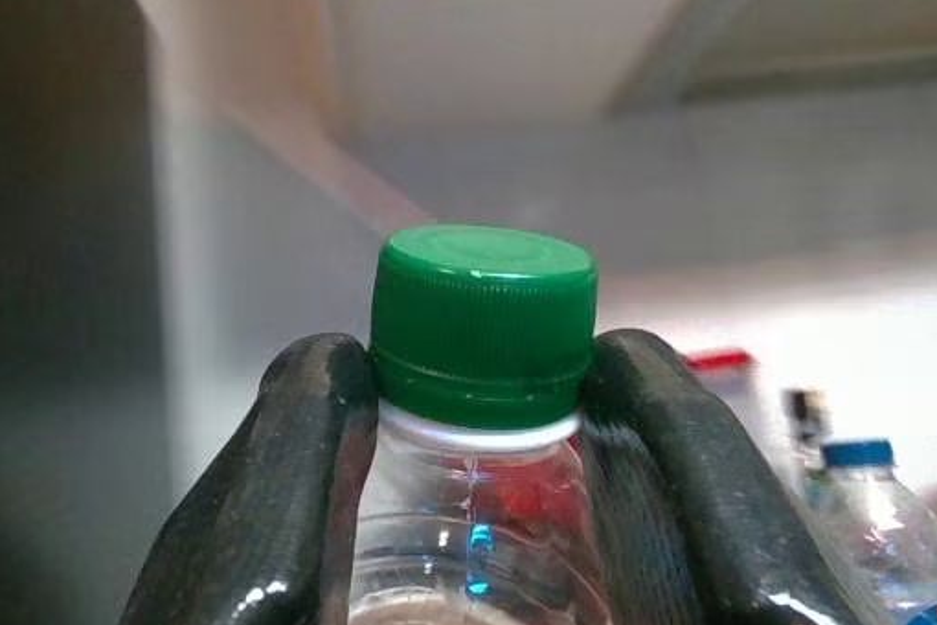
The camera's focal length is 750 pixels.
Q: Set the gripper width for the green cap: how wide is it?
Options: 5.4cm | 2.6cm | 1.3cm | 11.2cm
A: 2.6cm
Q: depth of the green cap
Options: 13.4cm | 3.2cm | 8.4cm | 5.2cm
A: 8.4cm
